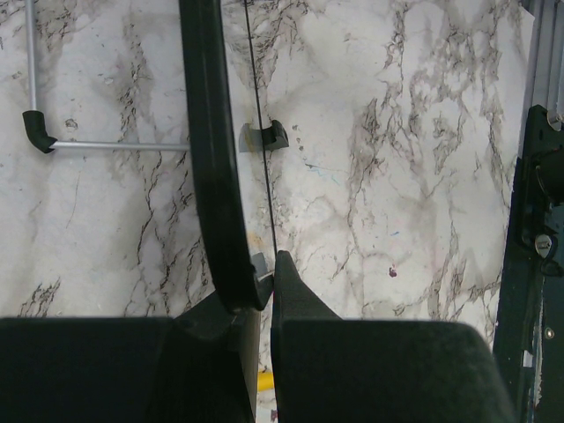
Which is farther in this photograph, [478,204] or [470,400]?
[478,204]

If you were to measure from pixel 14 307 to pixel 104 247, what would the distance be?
57 mm

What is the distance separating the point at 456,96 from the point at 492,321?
249 mm

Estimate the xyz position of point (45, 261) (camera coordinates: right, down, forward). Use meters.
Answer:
(-0.145, 0.028, 0.207)

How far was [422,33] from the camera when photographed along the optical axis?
1.278 feet

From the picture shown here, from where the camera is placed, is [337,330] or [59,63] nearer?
[337,330]

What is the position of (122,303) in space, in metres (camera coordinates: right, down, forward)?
(-0.104, 0.056, 0.220)

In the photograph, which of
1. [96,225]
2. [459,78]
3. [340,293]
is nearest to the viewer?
[96,225]

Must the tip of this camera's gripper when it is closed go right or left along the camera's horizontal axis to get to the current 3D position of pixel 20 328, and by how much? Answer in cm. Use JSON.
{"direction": "left", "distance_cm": 1.9}

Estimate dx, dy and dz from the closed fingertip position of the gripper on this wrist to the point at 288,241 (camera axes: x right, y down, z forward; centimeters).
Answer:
(1.0, 0.1, 12.5)

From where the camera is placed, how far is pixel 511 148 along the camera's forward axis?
41.6 cm

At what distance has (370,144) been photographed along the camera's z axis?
327 millimetres

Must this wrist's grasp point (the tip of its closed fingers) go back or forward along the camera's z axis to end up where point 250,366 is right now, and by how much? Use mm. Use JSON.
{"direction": "back", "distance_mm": 64}

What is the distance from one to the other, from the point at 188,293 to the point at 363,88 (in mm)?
250

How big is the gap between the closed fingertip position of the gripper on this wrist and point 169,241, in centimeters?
11.5

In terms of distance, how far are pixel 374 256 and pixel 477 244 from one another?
13.6 centimetres

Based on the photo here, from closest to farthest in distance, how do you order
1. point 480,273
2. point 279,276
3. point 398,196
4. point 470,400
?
point 470,400
point 279,276
point 398,196
point 480,273

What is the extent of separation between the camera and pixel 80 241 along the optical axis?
0.710ft

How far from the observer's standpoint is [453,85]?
1.293 ft

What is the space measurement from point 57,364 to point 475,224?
1.318 feet

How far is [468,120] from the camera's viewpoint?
39.3 centimetres

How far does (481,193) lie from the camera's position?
0.378 metres

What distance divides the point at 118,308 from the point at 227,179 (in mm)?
195

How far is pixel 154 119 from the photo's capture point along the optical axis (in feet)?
0.813

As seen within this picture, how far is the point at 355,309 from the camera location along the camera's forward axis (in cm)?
28.7

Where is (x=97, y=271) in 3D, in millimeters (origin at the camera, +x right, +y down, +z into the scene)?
(-119, 35, 217)

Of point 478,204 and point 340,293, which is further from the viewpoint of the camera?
point 478,204
